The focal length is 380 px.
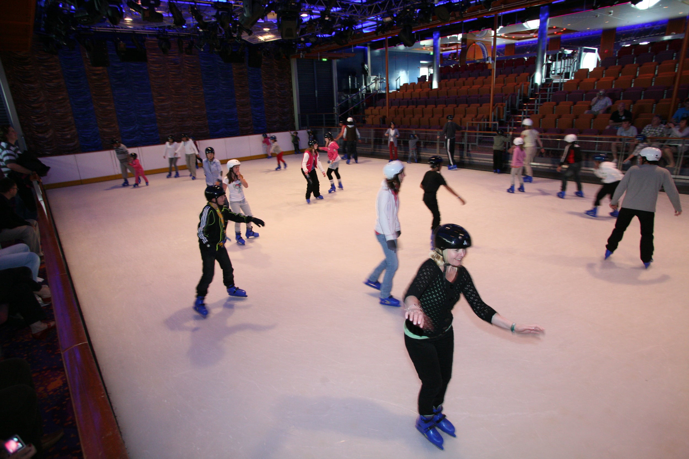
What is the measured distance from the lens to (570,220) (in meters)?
6.28

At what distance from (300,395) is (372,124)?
1488 cm

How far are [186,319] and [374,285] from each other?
6.59 ft

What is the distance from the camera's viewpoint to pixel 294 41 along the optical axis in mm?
14945

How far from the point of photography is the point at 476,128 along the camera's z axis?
1252 centimetres

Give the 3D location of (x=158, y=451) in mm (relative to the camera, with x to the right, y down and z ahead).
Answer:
(-1143, 1367, 2334)

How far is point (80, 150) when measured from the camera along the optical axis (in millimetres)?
13469

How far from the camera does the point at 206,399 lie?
9.01 ft

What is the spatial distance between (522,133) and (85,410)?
9076 mm

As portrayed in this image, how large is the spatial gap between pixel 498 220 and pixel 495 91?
989 cm

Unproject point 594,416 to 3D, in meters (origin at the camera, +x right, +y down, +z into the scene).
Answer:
(1.61, 1.20, 2.44)

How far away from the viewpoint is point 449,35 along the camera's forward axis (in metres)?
16.4

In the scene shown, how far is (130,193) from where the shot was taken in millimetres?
10445

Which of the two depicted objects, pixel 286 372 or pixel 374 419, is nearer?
pixel 374 419

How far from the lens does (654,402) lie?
2.53 meters

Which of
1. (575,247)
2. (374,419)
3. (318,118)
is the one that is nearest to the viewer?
(374,419)

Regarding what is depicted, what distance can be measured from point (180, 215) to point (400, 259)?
5047mm

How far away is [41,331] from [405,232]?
180 inches

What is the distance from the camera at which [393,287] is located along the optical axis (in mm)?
4320

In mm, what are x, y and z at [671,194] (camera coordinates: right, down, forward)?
(3593, -388, 4172)

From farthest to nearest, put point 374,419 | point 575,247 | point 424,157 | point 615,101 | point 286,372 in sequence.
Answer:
1. point 424,157
2. point 615,101
3. point 575,247
4. point 286,372
5. point 374,419

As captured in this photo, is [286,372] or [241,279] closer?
[286,372]

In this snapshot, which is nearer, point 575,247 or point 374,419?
point 374,419
